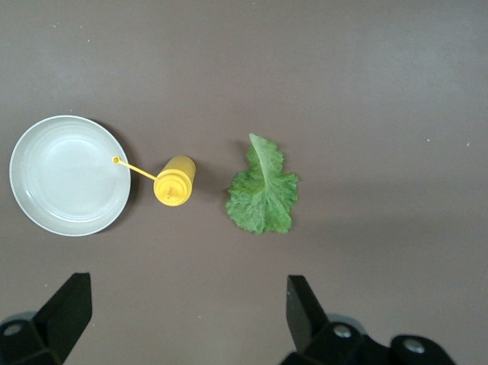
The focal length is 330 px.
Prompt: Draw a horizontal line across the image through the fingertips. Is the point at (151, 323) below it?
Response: yes

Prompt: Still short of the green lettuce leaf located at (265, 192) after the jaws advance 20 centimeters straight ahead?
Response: yes

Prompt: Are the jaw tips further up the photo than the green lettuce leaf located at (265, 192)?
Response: no

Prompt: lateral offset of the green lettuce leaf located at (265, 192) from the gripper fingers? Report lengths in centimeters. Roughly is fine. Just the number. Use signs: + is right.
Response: +10

